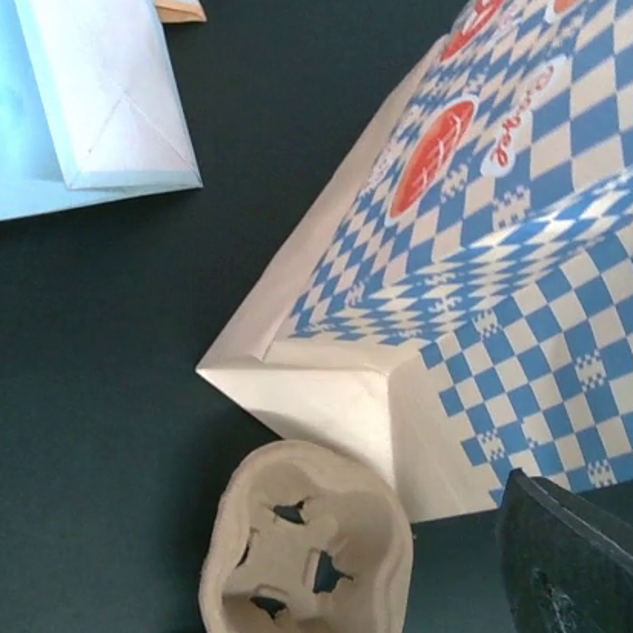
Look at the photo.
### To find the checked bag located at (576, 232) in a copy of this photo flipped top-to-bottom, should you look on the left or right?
Right.

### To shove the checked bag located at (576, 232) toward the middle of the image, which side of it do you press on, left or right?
Right.

